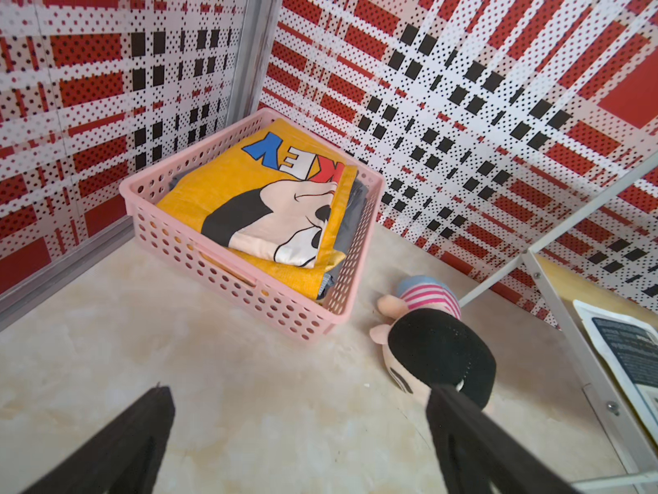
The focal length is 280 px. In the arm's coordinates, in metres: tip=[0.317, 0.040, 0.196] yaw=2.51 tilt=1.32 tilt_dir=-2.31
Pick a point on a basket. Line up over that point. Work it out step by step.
Basket: pixel (225, 274)
Going straight down, the gripper lands at: (212, 492)
Offset right in the image ≈ -0.029 m (measured in the arm's xy plane; from this camera angle, the point appears right of the landing spot)
Offset up in the image ≈ 0.157 m
Image right, in the arm's axes = (cos(yaw), sin(yaw)) = (cos(2.51), sin(2.51)) = (-0.807, 0.590)
Image up, in the arm's axes = (-sin(yaw), cos(yaw)) = (-0.590, -0.807)
Move = offset right * image right + offset up * image up = -0.029 * (-0.807, 0.590) + 0.157 * (-0.590, -0.807) = (-0.069, -0.144) m
New position = tip + move = (0.317, 0.040) + (-0.069, -0.144) = (0.248, -0.104) m
Distance to move = sqrt((-0.069)^2 + (-0.144)^2) = 0.160 m
Lined up before the move (within 0.02 m)? 0.160 >= 0.02, so no
